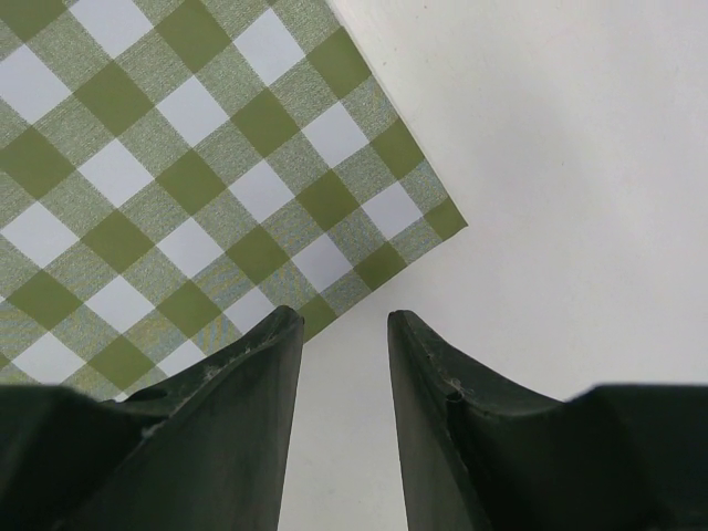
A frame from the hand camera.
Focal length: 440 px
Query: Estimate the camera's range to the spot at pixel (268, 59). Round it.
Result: 20 centimetres, roughly.
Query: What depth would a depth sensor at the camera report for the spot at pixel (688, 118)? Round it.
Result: That's 27 centimetres.
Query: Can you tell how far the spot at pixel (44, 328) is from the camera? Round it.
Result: The depth is 22 centimetres.
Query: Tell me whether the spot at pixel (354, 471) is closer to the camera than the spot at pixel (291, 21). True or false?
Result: false
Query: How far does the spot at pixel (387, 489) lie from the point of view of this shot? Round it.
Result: 31 centimetres, roughly.
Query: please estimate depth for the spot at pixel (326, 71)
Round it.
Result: Looks like 21 centimetres.
